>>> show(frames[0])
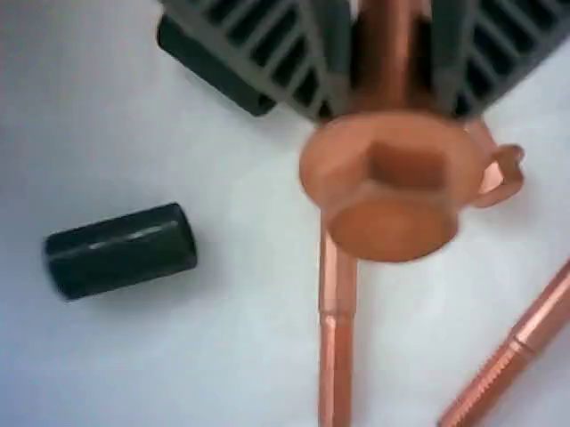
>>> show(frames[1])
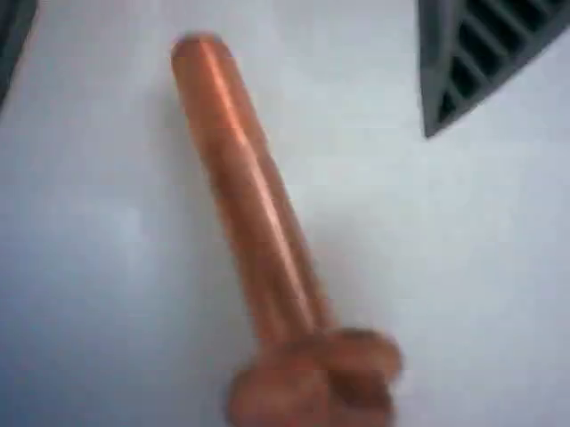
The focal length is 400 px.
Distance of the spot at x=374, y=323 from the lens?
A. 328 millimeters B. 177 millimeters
B
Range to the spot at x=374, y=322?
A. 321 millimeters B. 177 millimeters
B
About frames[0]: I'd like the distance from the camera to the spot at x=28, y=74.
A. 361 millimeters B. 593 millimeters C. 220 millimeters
C
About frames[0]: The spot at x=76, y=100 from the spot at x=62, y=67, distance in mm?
18 millimeters
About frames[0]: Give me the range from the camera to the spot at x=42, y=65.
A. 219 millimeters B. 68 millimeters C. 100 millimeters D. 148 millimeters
A
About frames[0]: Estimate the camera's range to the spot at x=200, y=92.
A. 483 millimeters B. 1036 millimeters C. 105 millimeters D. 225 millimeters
D
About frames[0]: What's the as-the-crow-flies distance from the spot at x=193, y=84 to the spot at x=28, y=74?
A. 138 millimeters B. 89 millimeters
B
